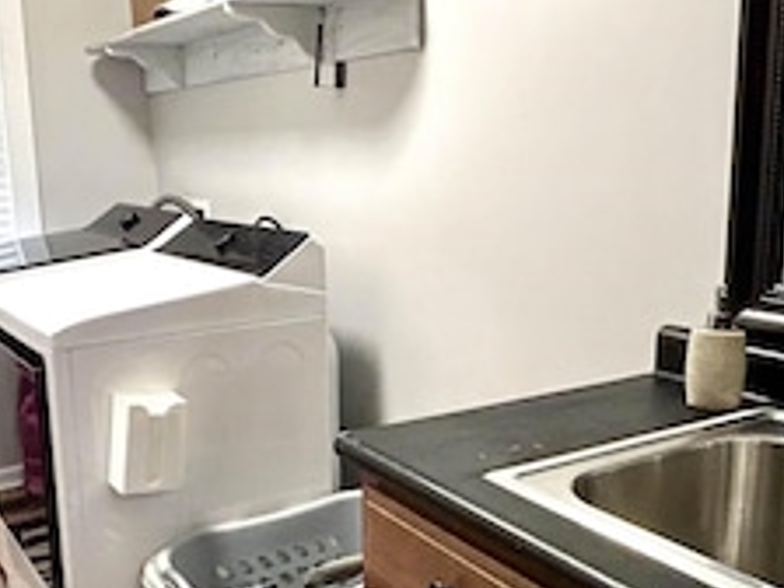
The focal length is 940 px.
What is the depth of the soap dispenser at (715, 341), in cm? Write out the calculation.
Opposite edges: (719, 285), (719, 413)
True size ≈ 18.4 cm
Apparent size = 413 − 285 = 128 px
Depth = focal length × true size ÷ apparent size = 940 × 18.4 ÷ 128 = 135.1 cm
